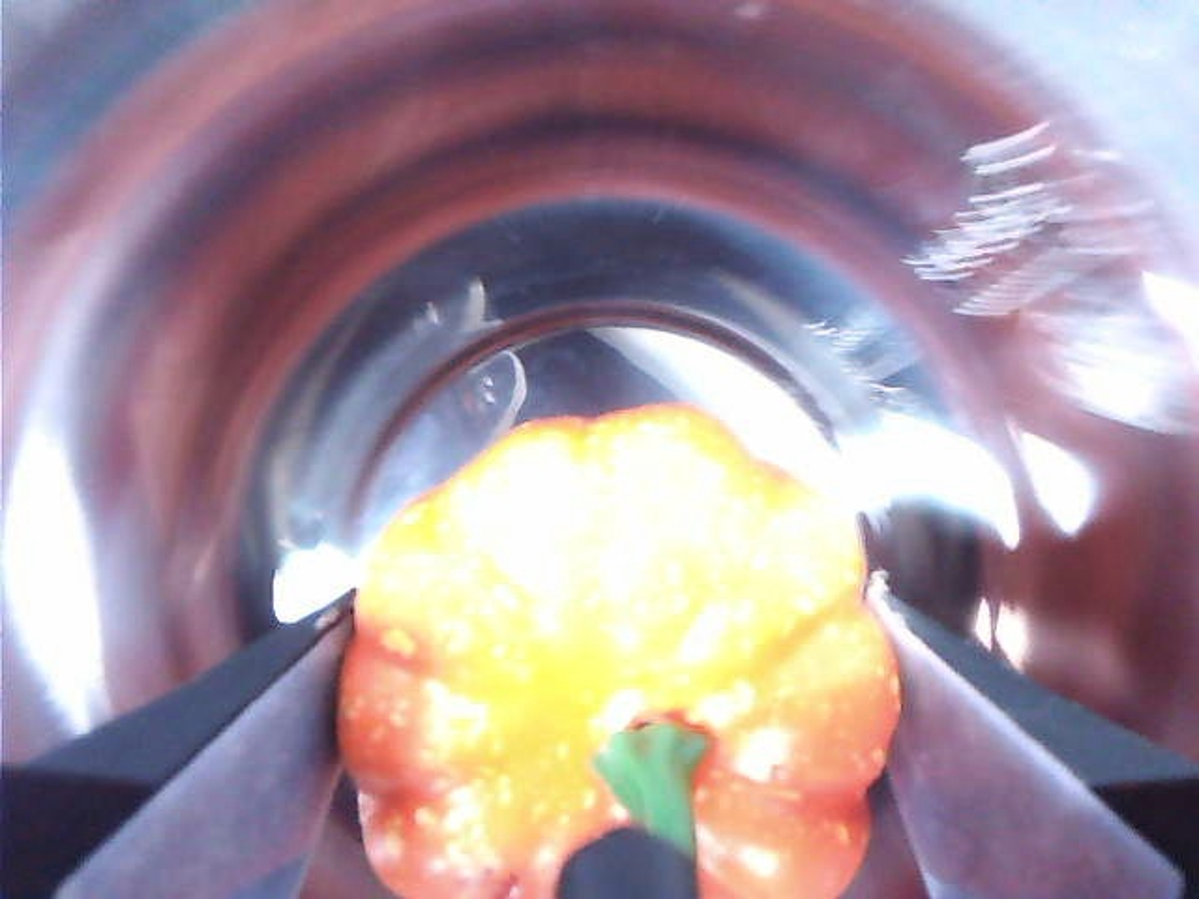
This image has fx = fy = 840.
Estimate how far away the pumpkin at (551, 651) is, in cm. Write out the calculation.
Real size: about 6.4 cm
Edges: (347, 651), (890, 651)
Apparent size = 890 - 347 = 543 px
Distance = focal length * real size / apparent size = 840 * 6.4 / 543 = 9.9 cm
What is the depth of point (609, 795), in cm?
9.3
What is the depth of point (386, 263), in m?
0.165
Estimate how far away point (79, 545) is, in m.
0.141
